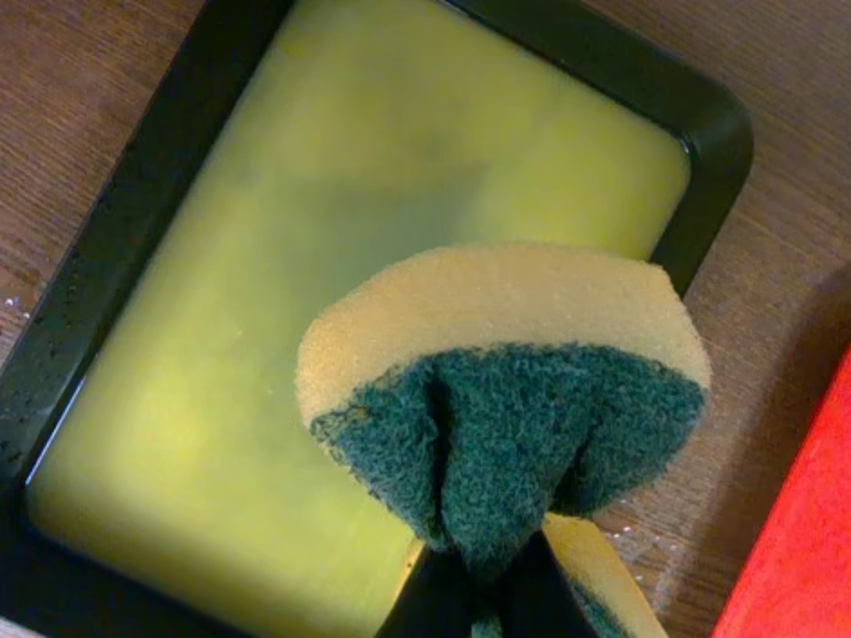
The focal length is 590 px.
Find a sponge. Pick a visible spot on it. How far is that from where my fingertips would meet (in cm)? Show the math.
Where the fingertips would meet: pixel (487, 534), depth ≈ 9.5 cm
Sponge: pixel (501, 380), depth ≈ 6.5 cm
Forward = object depth - fingertip depth = 6.5 - 9.5 = -3.0 cm
Right of the fingertips ≈ 0.2 cm
Down from the fingertips ≈ -2.8 cm
Total distance = sqrt(forward^2 + right^2 + down^2) = sqrt((-3.0)^2 + 0.2^2 + (-2.8)^2) = 4.1 cm
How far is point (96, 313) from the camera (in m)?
0.21
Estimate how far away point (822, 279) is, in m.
0.25
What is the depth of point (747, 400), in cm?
24.9
